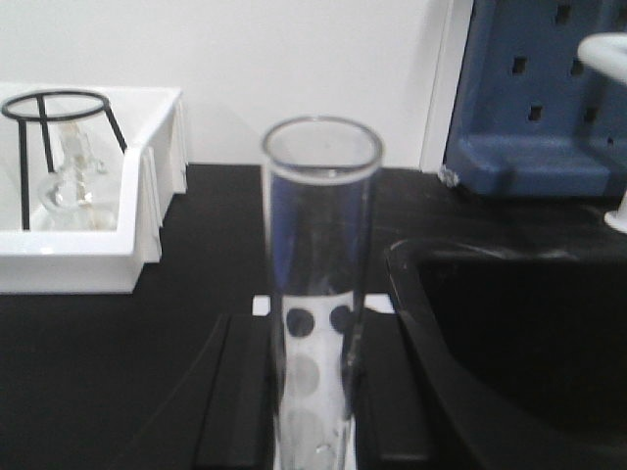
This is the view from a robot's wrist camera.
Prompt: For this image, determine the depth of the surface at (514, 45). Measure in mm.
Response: 541 mm

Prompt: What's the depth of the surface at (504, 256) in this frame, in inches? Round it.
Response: 18 in

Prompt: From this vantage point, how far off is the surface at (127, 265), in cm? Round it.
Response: 38 cm

